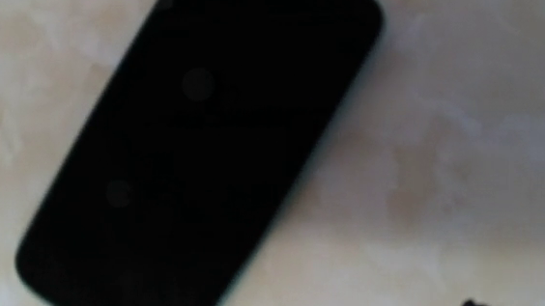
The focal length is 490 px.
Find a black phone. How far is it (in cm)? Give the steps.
Pixel: (200, 134)
Edges: (105, 90), (287, 193)
Apparent size = sqrt((287 - 105)^2 + (193 - 90)^2) = 209 px
Physical size: about 6.9 cm
Depth = focal length * physical size / apparent size = 490 * 6.9 / 209 = 16.2 cm
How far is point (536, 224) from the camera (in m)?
0.15
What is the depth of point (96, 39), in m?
0.18
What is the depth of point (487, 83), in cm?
15.4
